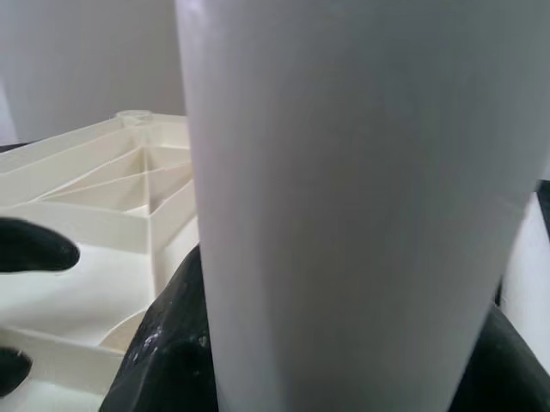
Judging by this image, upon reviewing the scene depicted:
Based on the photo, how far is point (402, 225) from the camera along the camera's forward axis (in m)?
0.049

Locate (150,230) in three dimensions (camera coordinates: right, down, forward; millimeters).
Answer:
(-83, 19, 230)

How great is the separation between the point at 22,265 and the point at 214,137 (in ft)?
0.477

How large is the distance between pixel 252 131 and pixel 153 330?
0.124 feet

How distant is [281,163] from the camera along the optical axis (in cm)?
4.8

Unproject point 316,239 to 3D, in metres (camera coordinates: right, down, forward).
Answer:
(0.006, 0.005, 0.051)

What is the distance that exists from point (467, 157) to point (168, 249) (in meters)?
0.214

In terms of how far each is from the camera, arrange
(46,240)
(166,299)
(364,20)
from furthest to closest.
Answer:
(46,240)
(166,299)
(364,20)

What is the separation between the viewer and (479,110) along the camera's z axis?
0.044 meters

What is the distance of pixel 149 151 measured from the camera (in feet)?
1.283

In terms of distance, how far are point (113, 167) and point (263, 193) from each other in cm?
33.9

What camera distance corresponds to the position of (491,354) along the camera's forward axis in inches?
2.45

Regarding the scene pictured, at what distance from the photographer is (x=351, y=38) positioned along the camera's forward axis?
1.63 inches

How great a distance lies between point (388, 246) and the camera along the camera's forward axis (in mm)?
50

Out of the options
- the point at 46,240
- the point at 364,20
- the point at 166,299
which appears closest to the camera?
the point at 364,20

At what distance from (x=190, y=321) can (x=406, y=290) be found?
0.036 m

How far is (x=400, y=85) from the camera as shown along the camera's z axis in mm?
43

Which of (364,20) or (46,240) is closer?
(364,20)

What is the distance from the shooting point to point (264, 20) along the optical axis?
0.141ft

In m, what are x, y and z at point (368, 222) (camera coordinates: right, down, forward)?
(0.013, 0.003, 0.049)

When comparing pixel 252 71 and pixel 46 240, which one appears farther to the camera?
pixel 46 240

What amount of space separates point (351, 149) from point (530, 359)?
0.165ft
